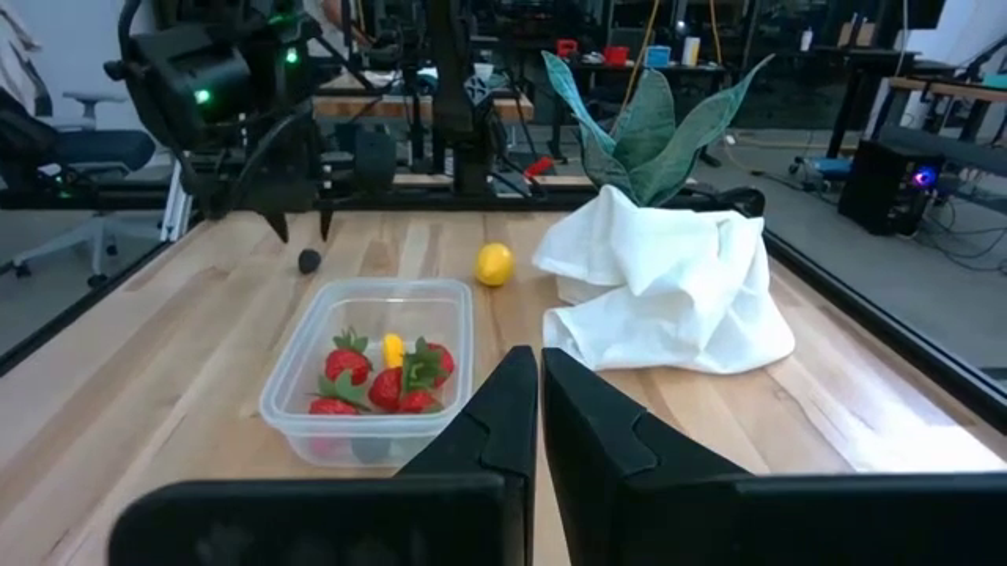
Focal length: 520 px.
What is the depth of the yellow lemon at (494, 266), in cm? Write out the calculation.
Actual size ≈ 4.4 cm
Endpoints: (494, 242), (494, 286)
Apparent size = 286 - 242 = 44 px
Distance from the camera = focal length · actual size / apparent size = 520 · 4.4 / 44 = 52.0 cm
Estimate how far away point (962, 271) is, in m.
2.511
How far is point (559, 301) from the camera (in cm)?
49.9
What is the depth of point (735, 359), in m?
0.401
